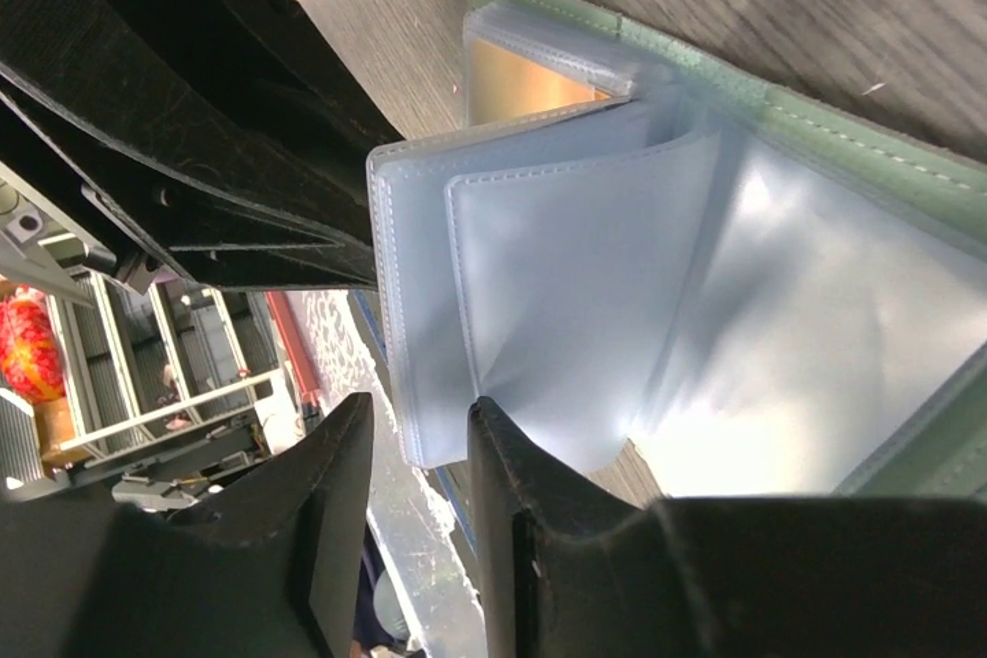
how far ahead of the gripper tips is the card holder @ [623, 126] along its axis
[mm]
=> 19mm
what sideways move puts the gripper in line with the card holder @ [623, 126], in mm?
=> 40mm right
